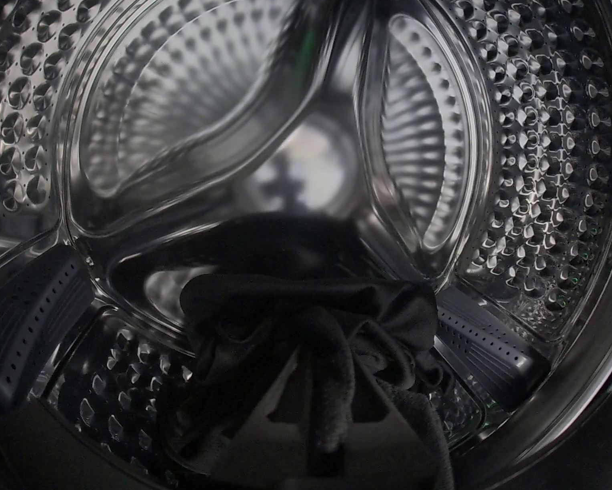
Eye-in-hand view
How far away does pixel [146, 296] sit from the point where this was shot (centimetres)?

It's 19.3 centimetres away.

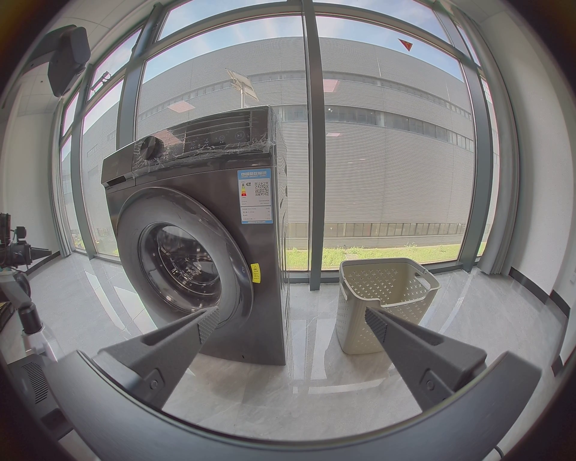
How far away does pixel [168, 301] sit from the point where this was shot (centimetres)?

It's 43.0 centimetres away.

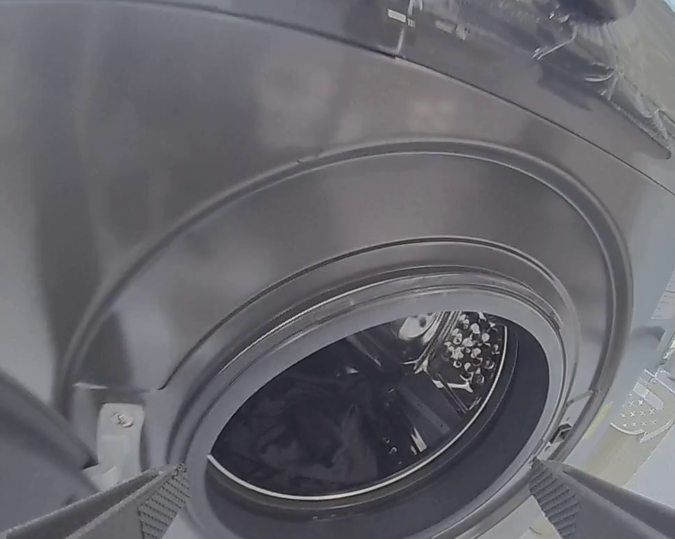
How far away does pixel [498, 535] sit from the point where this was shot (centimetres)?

It's 37.4 centimetres away.

